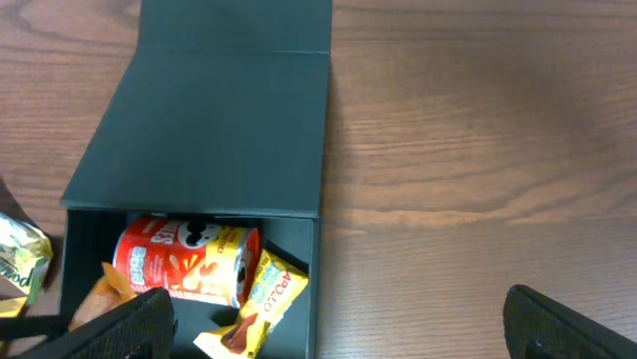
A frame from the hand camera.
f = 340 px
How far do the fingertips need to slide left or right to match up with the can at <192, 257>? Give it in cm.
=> Estimate: 11.2cm to the left.
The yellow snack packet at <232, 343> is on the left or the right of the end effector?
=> Left, no doubt.
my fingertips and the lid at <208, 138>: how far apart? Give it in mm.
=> It's 239mm.
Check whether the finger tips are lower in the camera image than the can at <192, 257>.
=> Yes.
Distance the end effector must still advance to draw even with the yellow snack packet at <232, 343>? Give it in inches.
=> The yellow snack packet at <232, 343>: 5.7in.
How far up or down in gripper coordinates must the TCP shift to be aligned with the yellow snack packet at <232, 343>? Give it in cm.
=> It's 18.1cm down in the gripper's frame.
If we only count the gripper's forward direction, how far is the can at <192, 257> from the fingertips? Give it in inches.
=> Around 5.9in forward.
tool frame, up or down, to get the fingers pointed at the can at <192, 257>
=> Move down.
